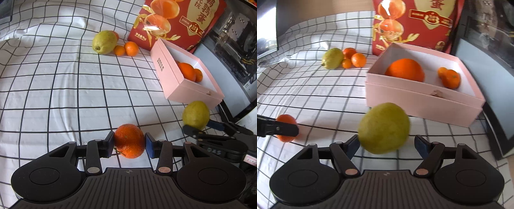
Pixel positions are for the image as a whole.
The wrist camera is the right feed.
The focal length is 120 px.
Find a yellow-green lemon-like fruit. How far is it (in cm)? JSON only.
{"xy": [384, 127], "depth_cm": 10.7}
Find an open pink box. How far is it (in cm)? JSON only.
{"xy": [418, 102], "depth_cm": 18.1}
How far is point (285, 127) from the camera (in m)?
0.12
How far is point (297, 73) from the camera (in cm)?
30.5
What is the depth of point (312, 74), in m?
0.29
